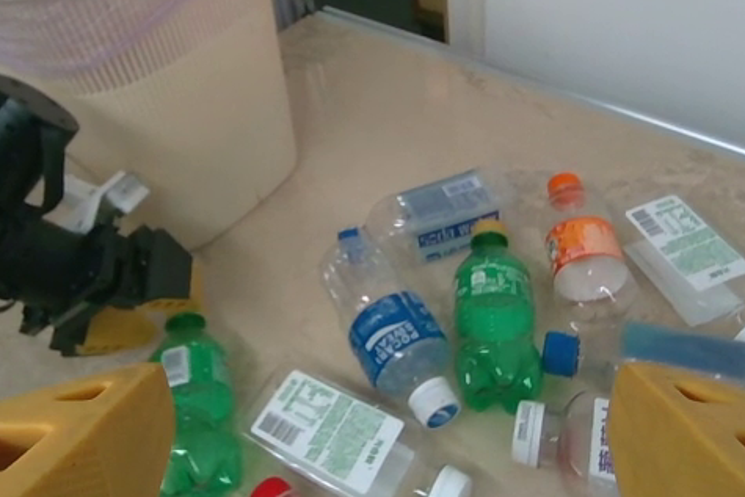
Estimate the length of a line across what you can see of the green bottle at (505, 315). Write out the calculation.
Actual span ≈ 5.6 cm
Opposite edges: (457, 317), (534, 315)
Span in pixels = sqrt((534 - 457)^2 + (317 - 315)^2) = 77 px
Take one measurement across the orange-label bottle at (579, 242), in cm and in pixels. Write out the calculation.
Actual span ≈ 5.4 cm
Opposite edges: (547, 250), (614, 235)
Span in pixels = sqrt((614 - 547)^2 + (250 - 235)^2) = 69 px
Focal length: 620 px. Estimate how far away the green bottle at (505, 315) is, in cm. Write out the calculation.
Distance from the camera = focal length * actual span / span in pixels = 620 * 5.6 / 77 = 45.1 cm
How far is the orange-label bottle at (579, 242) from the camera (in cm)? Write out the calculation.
Distance from the camera = focal length * actual span / span in pixels = 620 * 5.4 / 69 = 48.5 cm
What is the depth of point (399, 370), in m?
0.429
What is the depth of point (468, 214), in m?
0.534
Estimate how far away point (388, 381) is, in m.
0.431
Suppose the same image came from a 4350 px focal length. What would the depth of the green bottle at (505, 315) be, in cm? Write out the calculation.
Distance from the camera = focal length * actual span / span in pixels = 4350 * 5.6 / 77 = 316.4 cm
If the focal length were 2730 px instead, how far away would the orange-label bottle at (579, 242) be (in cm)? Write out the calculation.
Distance from the camera = focal length * actual span / span in pixels = 2730 * 5.4 / 69 = 213.7 cm
